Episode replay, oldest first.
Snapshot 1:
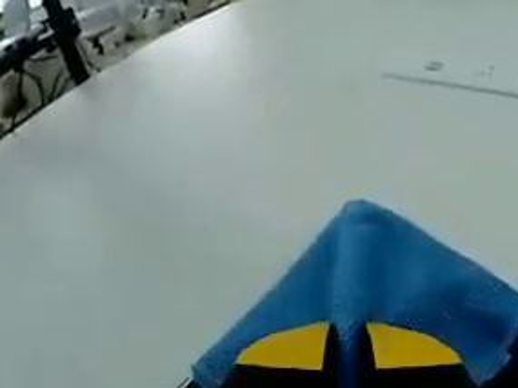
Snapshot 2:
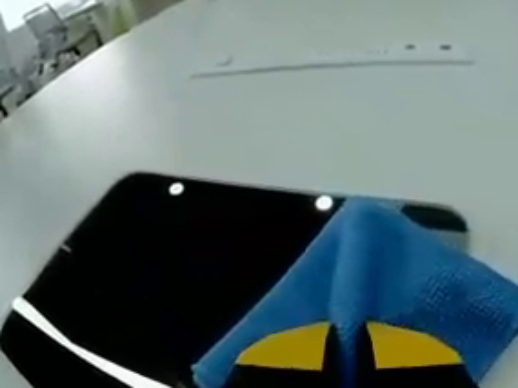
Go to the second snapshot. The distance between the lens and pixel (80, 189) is 29.0 centimetres.
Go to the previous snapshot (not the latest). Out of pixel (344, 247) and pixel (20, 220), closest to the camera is pixel (344, 247).
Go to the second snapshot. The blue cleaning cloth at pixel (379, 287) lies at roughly 11.8 centimetres from the camera.
